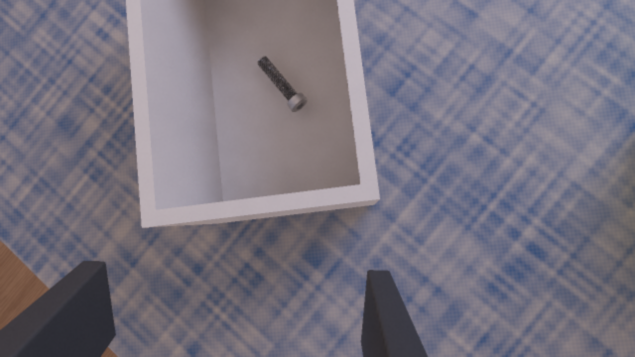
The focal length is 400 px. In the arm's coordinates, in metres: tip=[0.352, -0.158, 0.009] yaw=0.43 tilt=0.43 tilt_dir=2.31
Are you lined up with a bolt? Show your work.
Bolt: pixel (283, 84)
Going straight down, the gripper lands at: (298, 261)
Offset right in the picture ≈ -0.009 m
Offset up in the picture ≈ 0.082 m
Picture right, in the arm's axes = (cos(yaw), sin(yaw)) = (cos(0.43), sin(0.43)) = (0.909, 0.417)
Picture up, in the arm's axes = (-sin(yaw), cos(yaw)) = (-0.417, 0.909)
Move = offset right × picture right + offset up × picture up = -0.009 × (0.909, 0.417) + 0.082 × (-0.417, 0.909) = (-0.042, 0.071) m
New position = tip + move = (0.352, -0.158) + (-0.042, 0.071) = (0.310, -0.087) m
Length of the move = √((-0.042)² + 0.071²) = 0.082 m
Lined up (within 0.02 m)? 0.082 ≥ 0.02, so no
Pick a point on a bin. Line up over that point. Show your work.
Bin: pixel (242, 116)
Going straight down, the gripper lands at: (298, 261)
Offset right in the picture ≈ -0.030 m
Offset up in the picture ≈ 0.069 m
Picture right, in the arm's axes = (cos(yaw), sin(yaw)) = (cos(0.43), sin(0.43)) = (0.909, 0.417)
Picture up, in the arm's axes = (-sin(yaw), cos(yaw)) = (-0.417, 0.909)
Move = offset right × picture right + offset up × picture up = -0.030 × (0.909, 0.417) + 0.069 × (-0.417, 0.909) = (-0.056, 0.050) m
New position = tip + move = (0.352, -0.158) + (-0.056, 0.050) = (0.296, -0.108) m
Length of the move = √((-0.056)² + 0.050²) = 0.075 m
Lined up before moving (within 0.02 m)? 0.075 ≥ 0.02, so no
